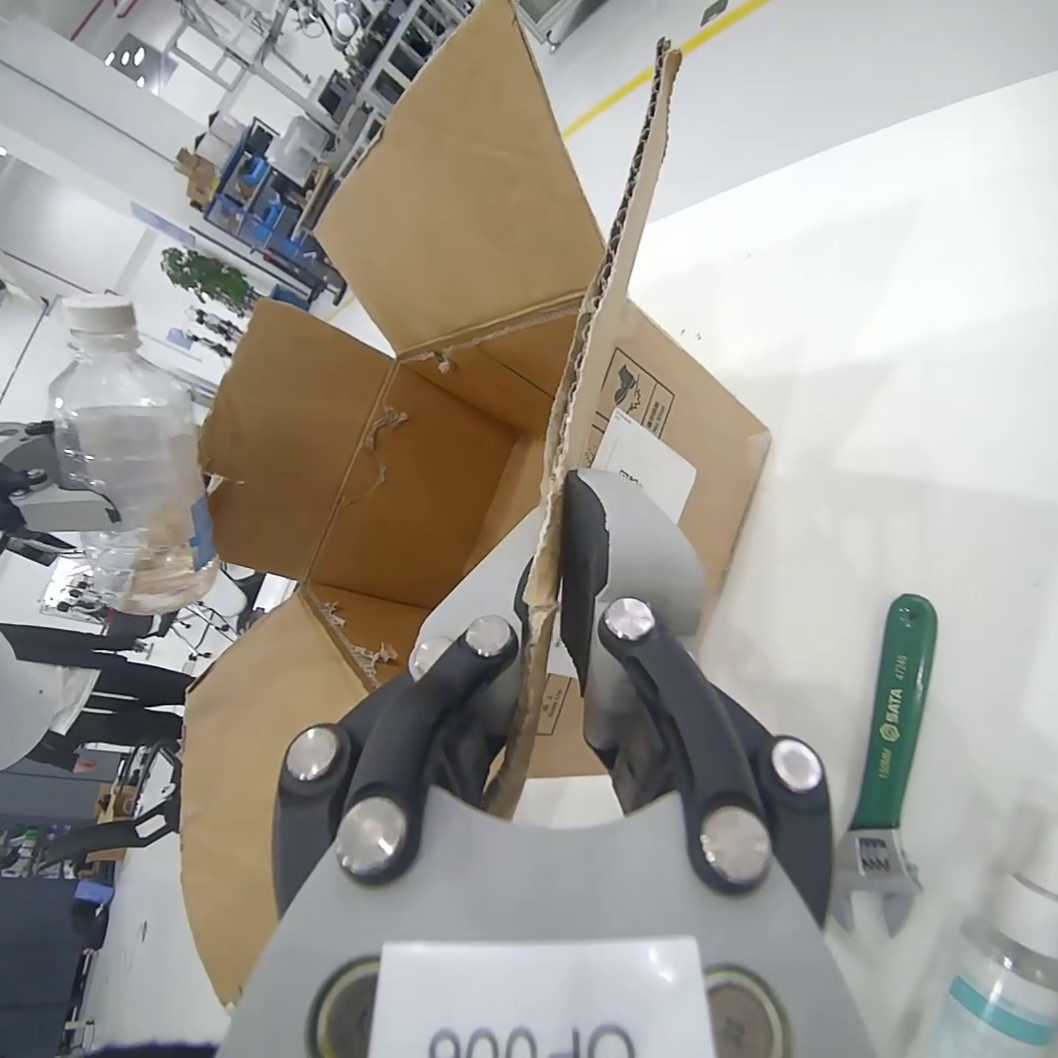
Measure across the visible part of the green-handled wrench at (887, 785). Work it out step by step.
Real size ≈ 13.6 cm
Opposite edges: (875, 892), (909, 594)
Apparent size = √((909 - 875)² + (892 - 594)²) = 300 px
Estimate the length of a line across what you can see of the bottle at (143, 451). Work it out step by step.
Real size ≈ 6.8 cm
Opposite edges: (61, 464), (195, 443)
Apparent size = √((195 - 61)² + (464 - 443)²) = 136 px
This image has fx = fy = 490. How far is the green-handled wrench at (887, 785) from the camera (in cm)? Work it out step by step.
Distance = focal length · real size / apparent size = 490 · 13.6 / 300 = 22.2 cm
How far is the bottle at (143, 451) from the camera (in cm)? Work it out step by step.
Distance = focal length · real size / apparent size = 490 · 6.8 / 136 = 24.5 cm
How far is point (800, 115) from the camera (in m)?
1.226
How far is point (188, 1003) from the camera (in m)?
2.043
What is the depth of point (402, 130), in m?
0.244
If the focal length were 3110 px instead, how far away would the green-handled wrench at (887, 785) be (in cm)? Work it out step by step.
Distance = focal length · real size / apparent size = 3110 · 13.6 / 300 = 141.0 cm
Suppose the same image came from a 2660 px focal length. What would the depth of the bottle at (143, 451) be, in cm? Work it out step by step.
Distance = focal length · real size / apparent size = 2660 · 6.8 / 136 = 133.0 cm
